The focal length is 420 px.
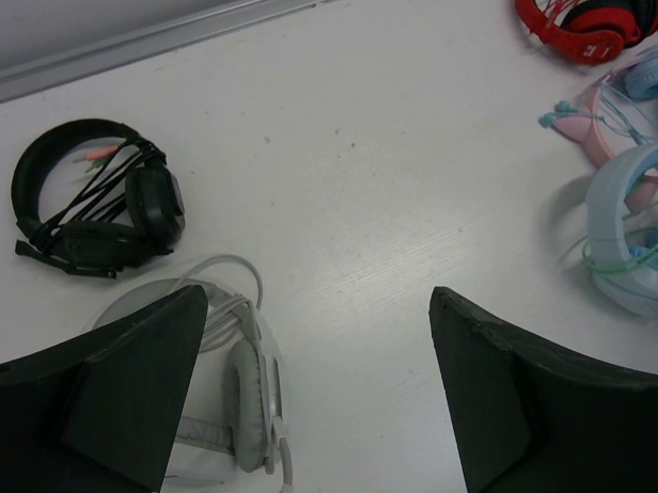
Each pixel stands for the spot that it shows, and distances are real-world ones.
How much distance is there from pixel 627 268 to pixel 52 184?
0.647 m

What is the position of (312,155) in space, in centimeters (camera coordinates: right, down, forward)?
(-2.0, -11.3, 52.0)

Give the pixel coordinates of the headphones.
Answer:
(628,244)

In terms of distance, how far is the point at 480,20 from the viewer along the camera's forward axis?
1.962ft

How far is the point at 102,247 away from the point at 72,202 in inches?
2.76

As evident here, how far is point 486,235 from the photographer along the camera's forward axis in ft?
1.713

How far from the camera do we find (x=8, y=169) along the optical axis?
473 mm

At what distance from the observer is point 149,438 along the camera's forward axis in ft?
0.343

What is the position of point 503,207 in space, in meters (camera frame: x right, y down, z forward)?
(0.225, -0.050, 0.534)

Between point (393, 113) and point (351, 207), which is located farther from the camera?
point (393, 113)

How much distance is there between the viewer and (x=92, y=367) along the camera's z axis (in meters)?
0.079

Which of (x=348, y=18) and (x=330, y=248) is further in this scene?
(x=348, y=18)

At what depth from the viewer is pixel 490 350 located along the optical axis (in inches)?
3.56

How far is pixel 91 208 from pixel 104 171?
0.139 ft

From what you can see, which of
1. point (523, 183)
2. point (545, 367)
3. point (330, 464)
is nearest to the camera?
point (545, 367)

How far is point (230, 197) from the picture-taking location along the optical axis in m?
0.495

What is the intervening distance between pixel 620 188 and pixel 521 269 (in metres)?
0.138

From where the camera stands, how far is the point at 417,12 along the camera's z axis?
58.9cm
